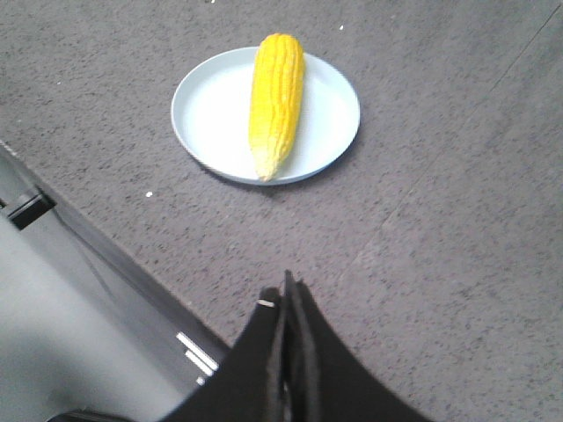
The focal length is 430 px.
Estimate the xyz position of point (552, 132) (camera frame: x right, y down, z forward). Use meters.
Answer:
(0.283, -0.071, 0.452)

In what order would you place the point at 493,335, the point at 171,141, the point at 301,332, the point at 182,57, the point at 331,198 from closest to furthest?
the point at 301,332 → the point at 493,335 → the point at 331,198 → the point at 171,141 → the point at 182,57

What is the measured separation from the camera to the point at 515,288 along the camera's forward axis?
1.143 feet

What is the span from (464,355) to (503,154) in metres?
0.21

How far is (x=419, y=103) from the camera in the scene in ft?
1.54

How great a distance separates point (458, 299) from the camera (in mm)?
341

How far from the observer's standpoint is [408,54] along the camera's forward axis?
516 millimetres

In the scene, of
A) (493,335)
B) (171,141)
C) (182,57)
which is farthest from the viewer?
(182,57)

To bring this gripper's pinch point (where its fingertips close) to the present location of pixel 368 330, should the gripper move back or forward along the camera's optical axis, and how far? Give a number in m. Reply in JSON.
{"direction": "forward", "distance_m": 0.207}

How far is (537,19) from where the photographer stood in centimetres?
56.9

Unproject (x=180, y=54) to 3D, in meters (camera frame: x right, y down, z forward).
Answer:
(-0.112, -0.167, 0.496)

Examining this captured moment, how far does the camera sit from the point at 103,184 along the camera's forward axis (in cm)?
38.8

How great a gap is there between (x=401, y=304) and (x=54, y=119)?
366 mm

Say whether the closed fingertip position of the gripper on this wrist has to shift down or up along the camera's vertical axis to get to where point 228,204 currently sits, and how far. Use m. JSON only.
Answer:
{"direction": "up", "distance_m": 0.029}

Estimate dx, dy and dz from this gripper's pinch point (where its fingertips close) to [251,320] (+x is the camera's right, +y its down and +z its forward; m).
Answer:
(-0.009, -0.006, -0.024)

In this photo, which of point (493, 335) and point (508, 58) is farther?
point (508, 58)

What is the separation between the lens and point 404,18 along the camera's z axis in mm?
556

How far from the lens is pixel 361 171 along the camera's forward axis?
410 millimetres

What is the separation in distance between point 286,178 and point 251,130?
2.09 inches

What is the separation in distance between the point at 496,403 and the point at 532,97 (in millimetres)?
339

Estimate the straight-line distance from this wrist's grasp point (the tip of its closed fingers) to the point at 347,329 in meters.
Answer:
0.22

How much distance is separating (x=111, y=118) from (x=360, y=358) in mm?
322

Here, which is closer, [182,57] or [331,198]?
[331,198]

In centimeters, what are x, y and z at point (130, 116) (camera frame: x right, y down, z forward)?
(-14.8, -8.5, 43.6)

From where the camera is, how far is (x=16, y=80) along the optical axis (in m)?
0.46

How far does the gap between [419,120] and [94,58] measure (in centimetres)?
35.9

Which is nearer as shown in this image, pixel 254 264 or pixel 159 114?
pixel 254 264
